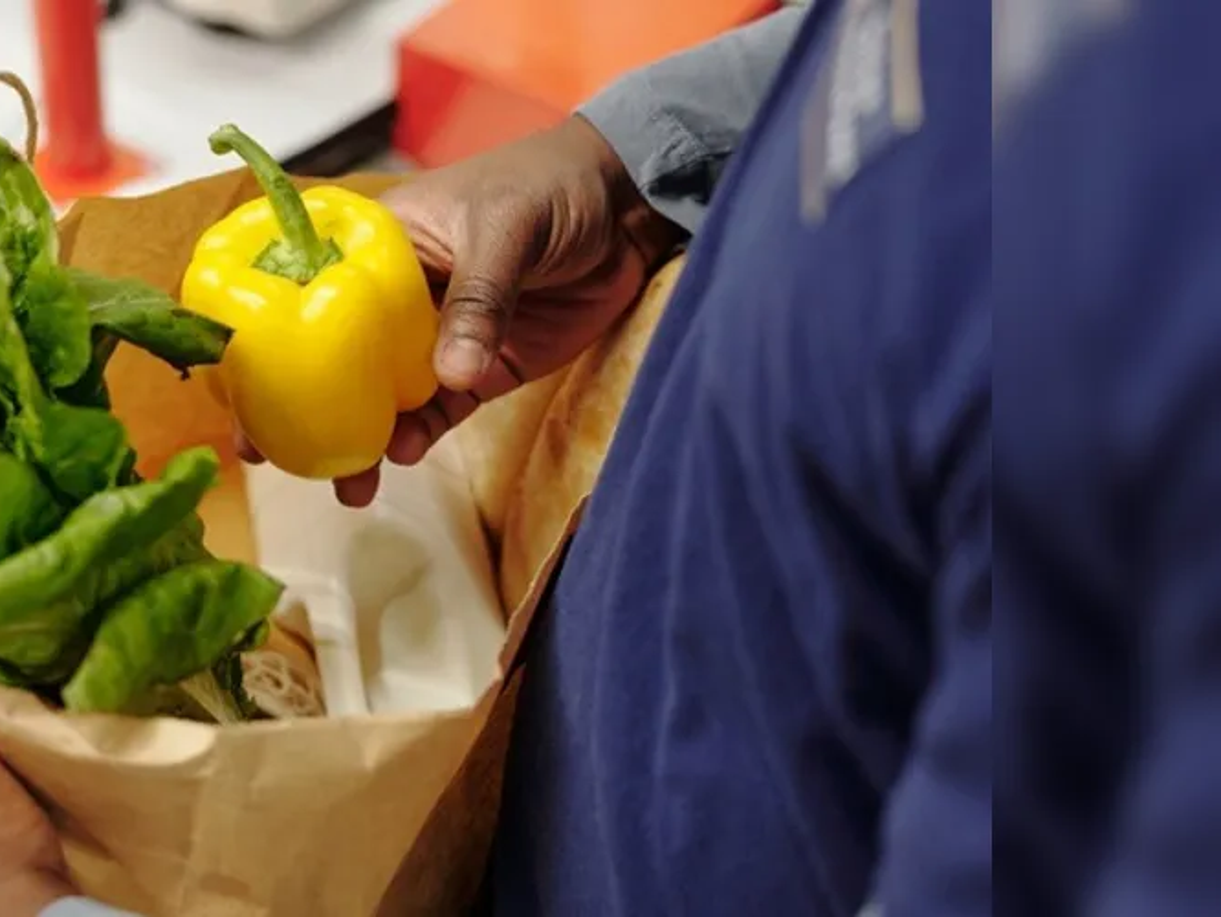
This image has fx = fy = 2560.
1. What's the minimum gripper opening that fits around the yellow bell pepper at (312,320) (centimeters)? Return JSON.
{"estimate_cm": 9}
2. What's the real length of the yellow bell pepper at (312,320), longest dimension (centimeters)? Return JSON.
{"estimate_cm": 13}
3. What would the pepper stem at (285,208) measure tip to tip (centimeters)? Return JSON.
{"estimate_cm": 6}
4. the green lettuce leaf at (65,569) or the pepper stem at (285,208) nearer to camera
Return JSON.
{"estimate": "green lettuce leaf"}
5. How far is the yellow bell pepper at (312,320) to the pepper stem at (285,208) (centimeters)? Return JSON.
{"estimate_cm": 4}
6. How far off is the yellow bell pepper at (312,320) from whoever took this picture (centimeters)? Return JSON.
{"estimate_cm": 91}
